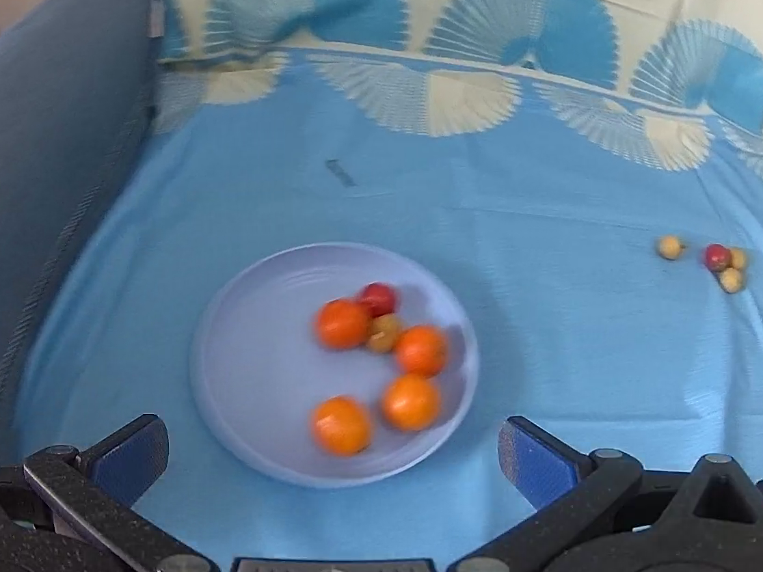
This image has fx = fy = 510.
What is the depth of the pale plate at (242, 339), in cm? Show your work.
Physical span ≈ 20.0 cm
Opposite edges: (190, 365), (479, 365)
Span in the image = 479 - 190 = 289 px
Distance = focal length * physical span / span in the image = 510 * 20.0 / 289 = 35.3 cm
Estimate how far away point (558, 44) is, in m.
0.565
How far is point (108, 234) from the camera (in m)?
0.426
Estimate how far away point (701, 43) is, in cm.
51.5
